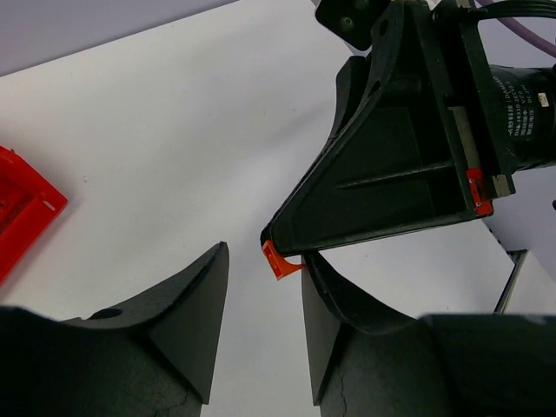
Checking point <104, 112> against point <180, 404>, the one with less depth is point <180, 404>.
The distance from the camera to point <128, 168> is 40.2 cm.
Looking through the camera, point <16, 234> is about 29.9 cm away.
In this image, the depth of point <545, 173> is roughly 57.8 cm.
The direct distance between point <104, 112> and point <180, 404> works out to 41.4 cm.
